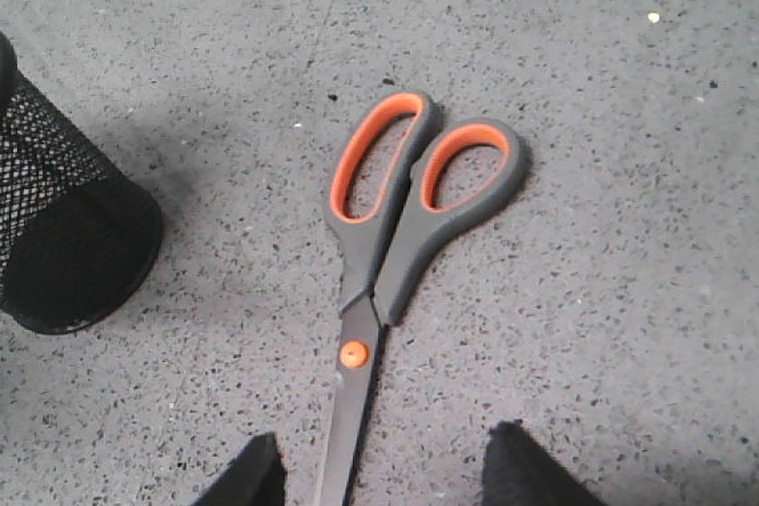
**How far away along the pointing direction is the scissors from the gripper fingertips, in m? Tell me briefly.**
The scissors: 0.146 m.

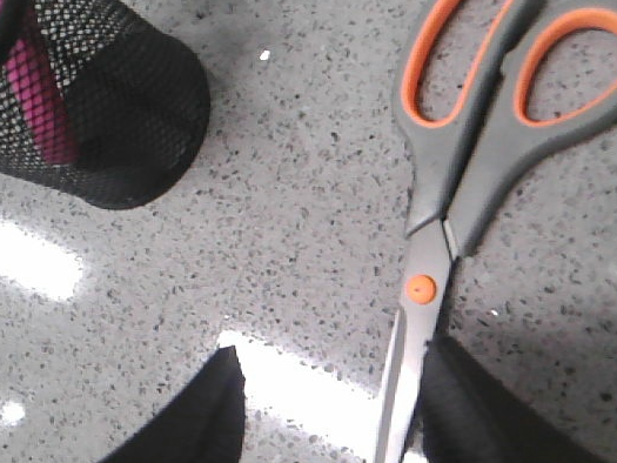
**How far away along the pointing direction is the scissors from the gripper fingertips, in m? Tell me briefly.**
The scissors: 0.089 m.

